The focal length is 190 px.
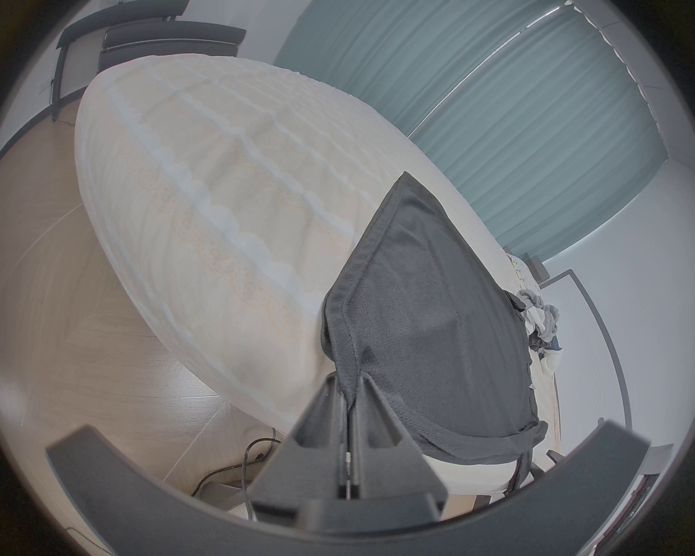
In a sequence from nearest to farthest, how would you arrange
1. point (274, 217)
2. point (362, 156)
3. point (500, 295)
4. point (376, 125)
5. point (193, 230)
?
1. point (193, 230)
2. point (274, 217)
3. point (362, 156)
4. point (500, 295)
5. point (376, 125)

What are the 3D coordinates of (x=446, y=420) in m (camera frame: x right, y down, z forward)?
(0.084, 0.121, 0.124)

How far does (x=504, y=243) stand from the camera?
1443mm

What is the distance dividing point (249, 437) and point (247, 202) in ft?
1.680

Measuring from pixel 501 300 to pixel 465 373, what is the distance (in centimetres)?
32.9

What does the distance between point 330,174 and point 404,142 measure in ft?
2.606

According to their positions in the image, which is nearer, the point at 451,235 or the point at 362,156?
the point at 362,156

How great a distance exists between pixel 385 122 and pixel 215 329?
1158 millimetres

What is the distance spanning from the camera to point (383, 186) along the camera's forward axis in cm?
26.5

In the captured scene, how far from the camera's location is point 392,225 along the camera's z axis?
213 millimetres

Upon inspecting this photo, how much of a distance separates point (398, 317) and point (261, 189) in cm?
14.9

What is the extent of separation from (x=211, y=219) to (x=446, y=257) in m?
0.290

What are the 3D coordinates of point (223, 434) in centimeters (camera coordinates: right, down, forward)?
(-27.7, 35.2, 29.8)

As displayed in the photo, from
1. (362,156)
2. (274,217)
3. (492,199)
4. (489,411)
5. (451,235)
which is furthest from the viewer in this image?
(492,199)

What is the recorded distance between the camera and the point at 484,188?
124.9 centimetres

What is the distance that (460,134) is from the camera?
1088mm

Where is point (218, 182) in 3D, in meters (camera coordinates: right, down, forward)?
(-0.091, -0.068, 0.109)

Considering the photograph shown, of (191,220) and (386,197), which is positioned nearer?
(191,220)

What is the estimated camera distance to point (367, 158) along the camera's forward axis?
29.5 cm

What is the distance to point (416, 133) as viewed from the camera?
121.7cm

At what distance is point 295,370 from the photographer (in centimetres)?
9.7

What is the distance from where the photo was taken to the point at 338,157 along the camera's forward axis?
0.232 metres

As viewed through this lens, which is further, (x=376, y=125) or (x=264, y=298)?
(x=376, y=125)
